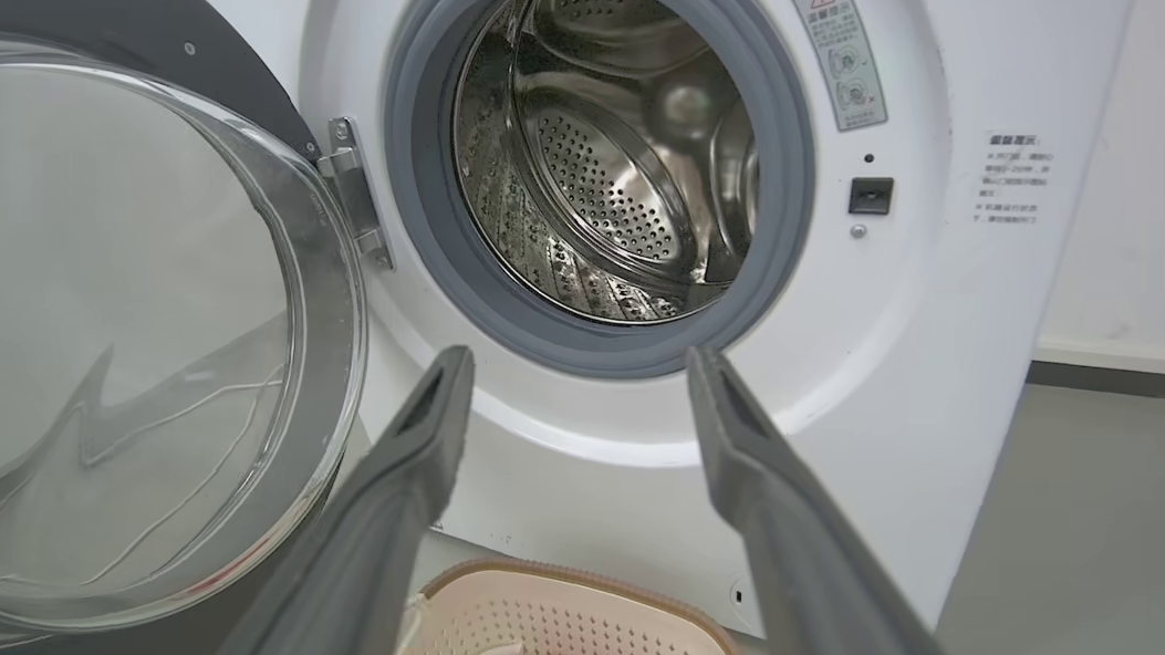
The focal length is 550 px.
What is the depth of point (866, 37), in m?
0.287
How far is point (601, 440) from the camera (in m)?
0.520
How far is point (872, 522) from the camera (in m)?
0.419
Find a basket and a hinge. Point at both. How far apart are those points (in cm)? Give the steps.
Basket: at (605, 632), depth ≈ 51.8 cm
Hinge: at (340, 164), depth ≈ 47.6 cm
Gap across the image ≈ 49.4 cm
Depth gap = 51.8 - 47.6 = 4.2 cm
Distance = √(gap across the image² + depth gap²) = √(49.4² + 4.2²) = 49.6 cm
